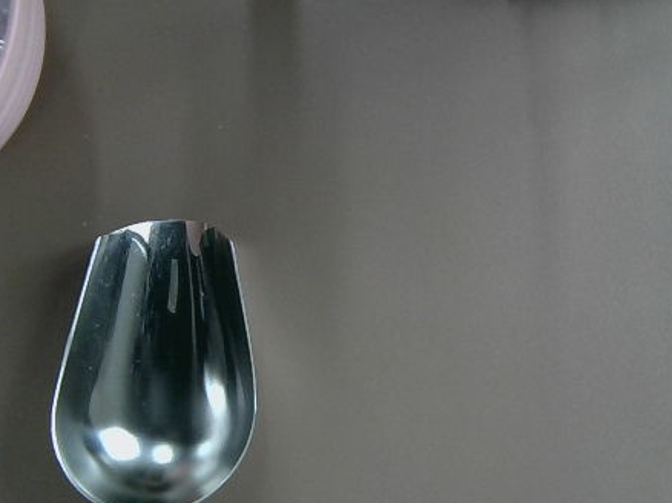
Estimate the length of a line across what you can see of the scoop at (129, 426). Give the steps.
Physical size ≈ 9.4 cm
Edge pixels: (53, 409), (245, 452)
Size in pixels = √((245 - 53)² + (452 - 409)²) = 197 px
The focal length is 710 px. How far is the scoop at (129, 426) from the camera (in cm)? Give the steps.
Depth = focal length · physical size / size in pixels = 710 · 9.4 / 197 = 33.9 cm
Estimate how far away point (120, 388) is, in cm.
35.4
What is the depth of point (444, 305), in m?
0.386
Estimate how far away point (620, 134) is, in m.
0.391
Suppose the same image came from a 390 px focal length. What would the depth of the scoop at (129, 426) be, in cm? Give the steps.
Depth = focal length · physical size / size in pixels = 390 · 9.4 / 197 = 18.6 cm
